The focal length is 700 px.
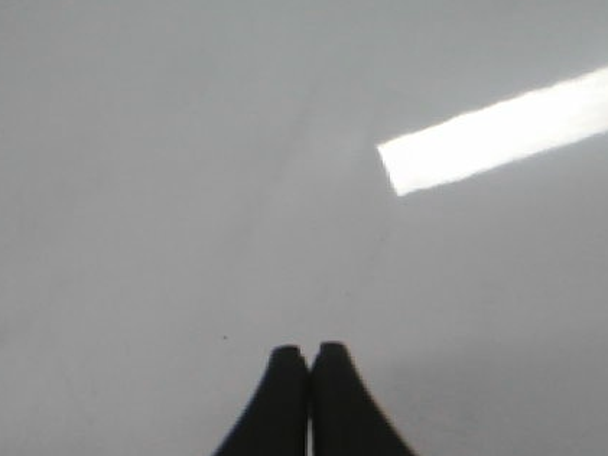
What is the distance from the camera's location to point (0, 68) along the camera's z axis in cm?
30.5

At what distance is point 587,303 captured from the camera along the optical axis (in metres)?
0.185

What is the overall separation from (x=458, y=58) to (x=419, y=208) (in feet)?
0.165

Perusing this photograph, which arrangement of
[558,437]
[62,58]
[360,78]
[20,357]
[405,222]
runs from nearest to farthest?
1. [558,437]
2. [405,222]
3. [360,78]
4. [20,357]
5. [62,58]

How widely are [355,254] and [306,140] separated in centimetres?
4.4

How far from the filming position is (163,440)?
8.85 inches

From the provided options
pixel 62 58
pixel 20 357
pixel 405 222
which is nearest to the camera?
pixel 405 222

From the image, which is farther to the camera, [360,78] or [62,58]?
[62,58]

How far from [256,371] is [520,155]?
0.102 metres

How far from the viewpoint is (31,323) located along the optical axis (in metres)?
0.261

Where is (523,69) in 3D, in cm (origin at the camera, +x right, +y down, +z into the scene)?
(6.6, -4.7, 21.0)

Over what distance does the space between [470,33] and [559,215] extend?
0.066m

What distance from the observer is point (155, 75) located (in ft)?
0.881

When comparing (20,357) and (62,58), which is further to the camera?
(62,58)

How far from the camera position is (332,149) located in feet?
0.749

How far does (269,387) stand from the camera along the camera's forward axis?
0.098 m

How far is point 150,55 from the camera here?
0.894 ft

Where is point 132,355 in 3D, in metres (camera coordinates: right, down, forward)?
(-0.057, 0.042, 0.239)

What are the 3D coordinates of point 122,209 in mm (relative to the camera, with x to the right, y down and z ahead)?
(-66, -7, 258)

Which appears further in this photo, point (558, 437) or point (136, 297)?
point (136, 297)

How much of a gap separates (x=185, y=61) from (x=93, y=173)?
0.055 m

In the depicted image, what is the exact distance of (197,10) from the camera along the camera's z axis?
10.59 inches

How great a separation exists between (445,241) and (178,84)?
0.395 ft
